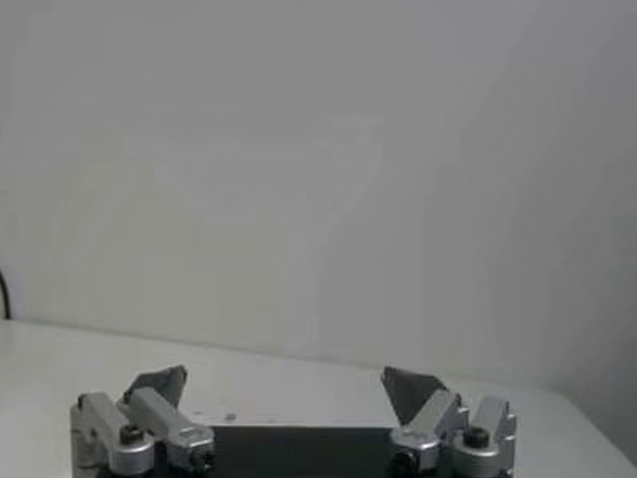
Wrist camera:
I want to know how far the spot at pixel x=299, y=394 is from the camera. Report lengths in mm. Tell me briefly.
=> The spot at pixel x=299, y=394 sits 503 millimeters from the camera.
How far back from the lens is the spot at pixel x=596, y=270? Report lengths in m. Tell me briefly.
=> From the lens, the spot at pixel x=596, y=270 is about 0.568 meters away.
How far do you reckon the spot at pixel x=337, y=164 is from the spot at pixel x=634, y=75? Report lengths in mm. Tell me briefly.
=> The spot at pixel x=337, y=164 and the spot at pixel x=634, y=75 are 293 millimeters apart.
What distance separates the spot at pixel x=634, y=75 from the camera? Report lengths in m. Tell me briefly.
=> In this image, the depth of the spot at pixel x=634, y=75 is roughly 0.535 meters.
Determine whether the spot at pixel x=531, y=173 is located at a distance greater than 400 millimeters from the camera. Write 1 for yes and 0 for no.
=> 1
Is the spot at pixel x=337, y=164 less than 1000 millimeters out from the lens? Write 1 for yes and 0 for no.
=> 1
